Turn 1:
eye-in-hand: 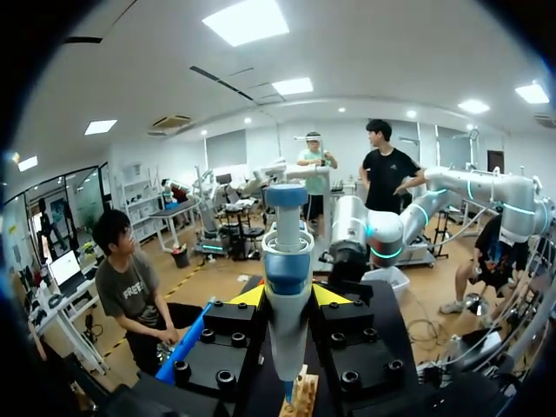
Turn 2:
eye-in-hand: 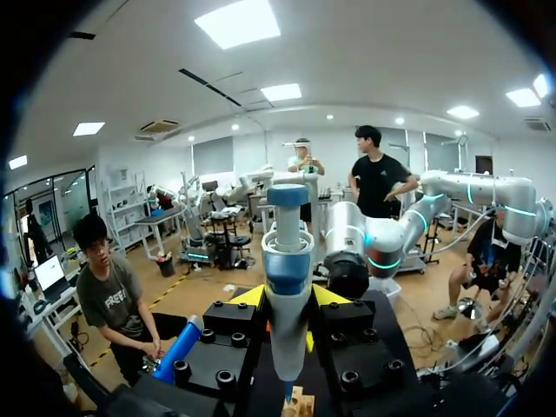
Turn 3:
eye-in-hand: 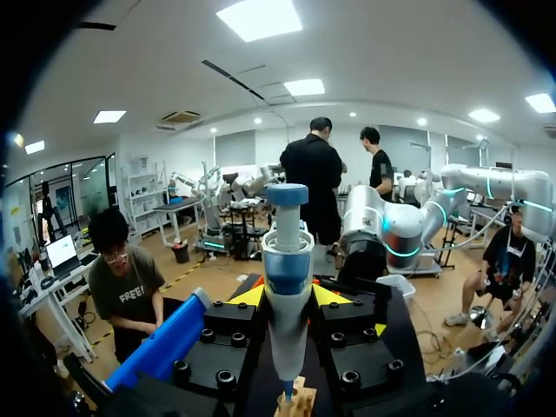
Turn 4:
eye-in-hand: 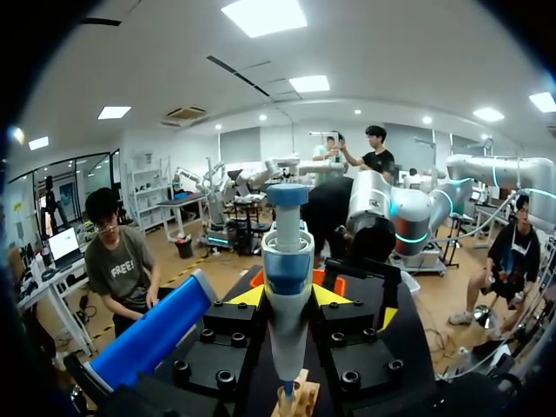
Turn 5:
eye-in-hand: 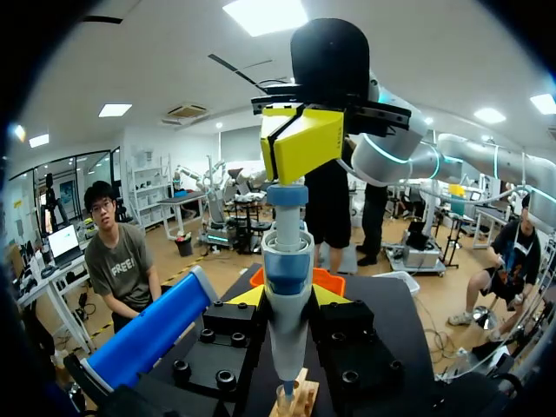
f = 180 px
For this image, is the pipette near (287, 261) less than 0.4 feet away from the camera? yes
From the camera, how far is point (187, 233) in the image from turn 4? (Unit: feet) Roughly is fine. 11 feet
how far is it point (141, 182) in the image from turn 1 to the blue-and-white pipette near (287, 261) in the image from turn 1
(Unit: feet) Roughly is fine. 17 feet
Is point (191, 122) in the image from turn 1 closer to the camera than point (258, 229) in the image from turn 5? no
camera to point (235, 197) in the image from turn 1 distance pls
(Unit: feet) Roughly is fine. 9 feet
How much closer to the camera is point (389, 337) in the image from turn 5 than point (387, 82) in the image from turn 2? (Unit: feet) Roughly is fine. 5 feet
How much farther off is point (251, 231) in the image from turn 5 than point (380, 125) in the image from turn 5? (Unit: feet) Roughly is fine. 9 feet
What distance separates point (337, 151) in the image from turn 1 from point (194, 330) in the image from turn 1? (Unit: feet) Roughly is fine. 17 feet
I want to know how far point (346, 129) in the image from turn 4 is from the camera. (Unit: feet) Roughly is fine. 15 feet
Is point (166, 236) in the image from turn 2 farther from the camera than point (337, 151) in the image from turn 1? no
